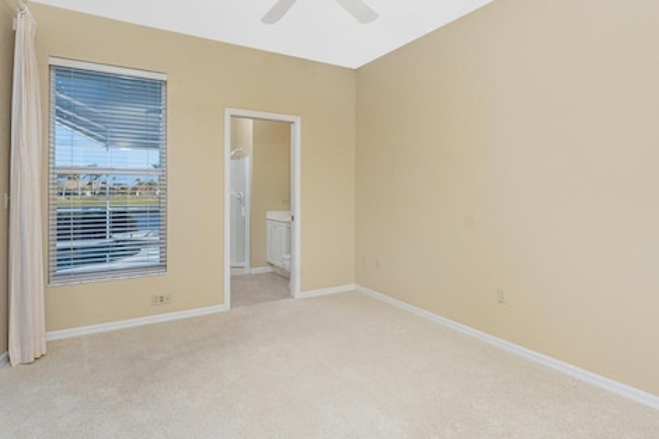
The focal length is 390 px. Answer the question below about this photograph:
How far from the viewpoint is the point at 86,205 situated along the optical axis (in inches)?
138

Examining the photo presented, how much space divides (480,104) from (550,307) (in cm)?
172

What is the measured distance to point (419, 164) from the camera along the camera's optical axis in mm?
3953

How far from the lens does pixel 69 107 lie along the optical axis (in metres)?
3.37

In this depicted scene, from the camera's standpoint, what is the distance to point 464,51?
3384 mm

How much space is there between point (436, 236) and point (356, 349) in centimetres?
138

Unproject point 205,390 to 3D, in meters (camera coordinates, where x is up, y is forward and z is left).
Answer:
(-1.07, 2.52, 0.78)

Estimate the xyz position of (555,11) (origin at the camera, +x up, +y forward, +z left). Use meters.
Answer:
(1.49, 2.65, -1.62)

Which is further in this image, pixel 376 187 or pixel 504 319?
pixel 376 187

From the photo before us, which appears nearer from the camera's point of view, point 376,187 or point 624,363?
point 624,363

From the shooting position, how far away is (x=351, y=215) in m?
4.98

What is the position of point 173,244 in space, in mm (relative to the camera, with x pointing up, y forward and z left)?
(-238, 3855, 1538)

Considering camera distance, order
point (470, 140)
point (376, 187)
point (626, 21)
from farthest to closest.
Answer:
1. point (376, 187)
2. point (470, 140)
3. point (626, 21)

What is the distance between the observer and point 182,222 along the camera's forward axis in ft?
12.7

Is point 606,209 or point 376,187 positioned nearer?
point 606,209

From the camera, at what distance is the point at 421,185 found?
3.95 meters

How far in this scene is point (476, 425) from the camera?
2.15 m

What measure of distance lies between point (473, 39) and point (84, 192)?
3710mm

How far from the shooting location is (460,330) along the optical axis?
3539 millimetres

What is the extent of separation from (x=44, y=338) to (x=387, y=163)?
3516 millimetres

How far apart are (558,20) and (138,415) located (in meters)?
3.71

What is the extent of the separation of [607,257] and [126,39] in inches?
168

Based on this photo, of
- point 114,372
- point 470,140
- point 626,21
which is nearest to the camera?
point 626,21
